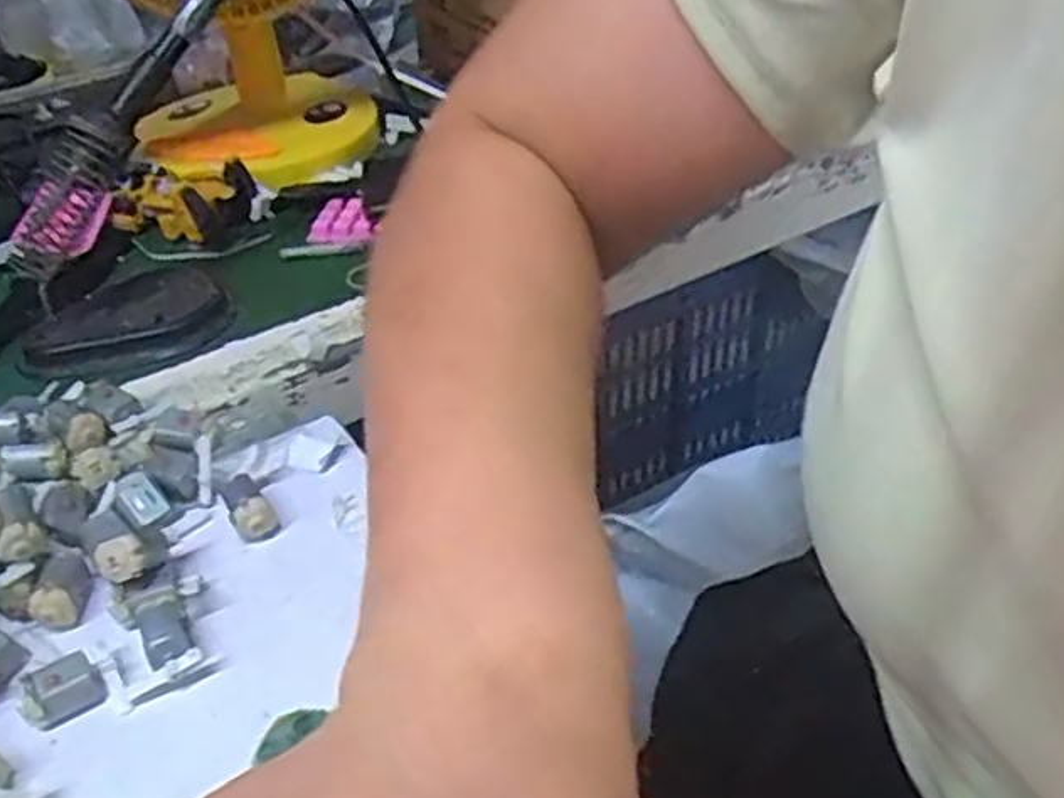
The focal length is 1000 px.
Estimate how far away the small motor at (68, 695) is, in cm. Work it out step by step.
Edges: (21, 710), (99, 671)
Actual span ≈ 3.2 cm
Span in the image = √((99 - 21)² + (710 - 671)²) = 87 px
Distance from the camera = focal length × actual span / span in the image = 1000 × 3.2 / 87 = 36.8 cm
